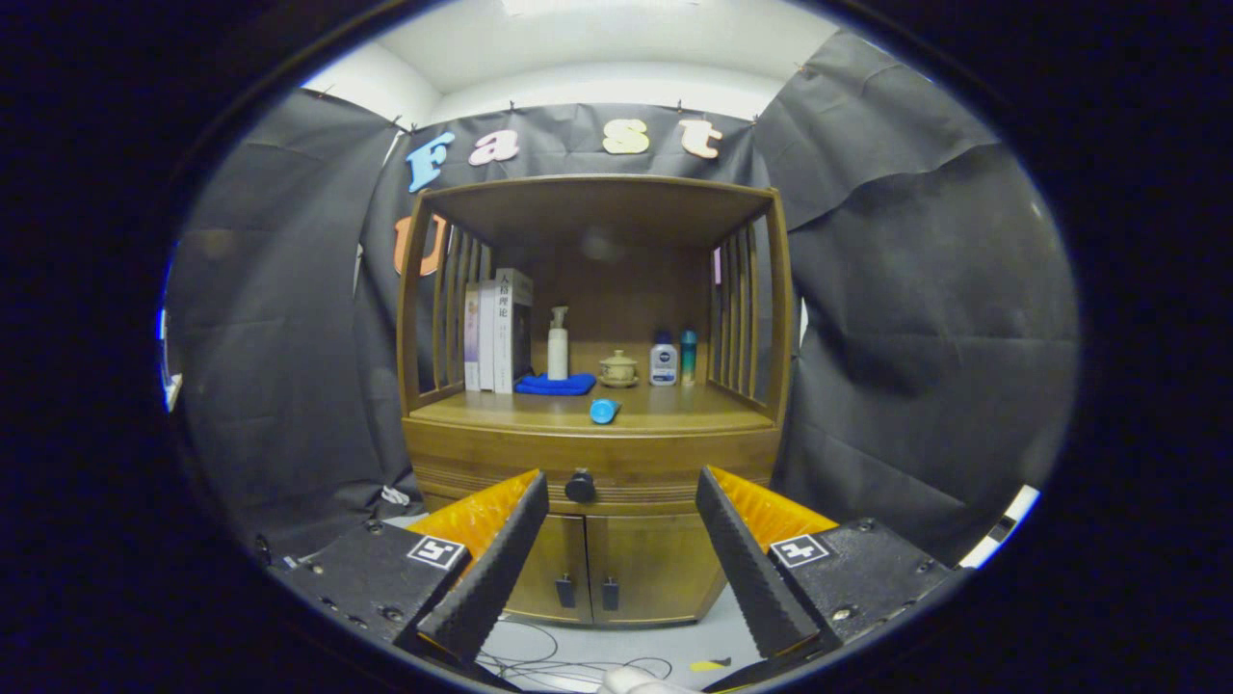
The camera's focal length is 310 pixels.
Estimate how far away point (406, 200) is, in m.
0.93
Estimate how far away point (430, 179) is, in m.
0.94
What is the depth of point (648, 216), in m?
0.52
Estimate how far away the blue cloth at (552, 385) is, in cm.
62.8
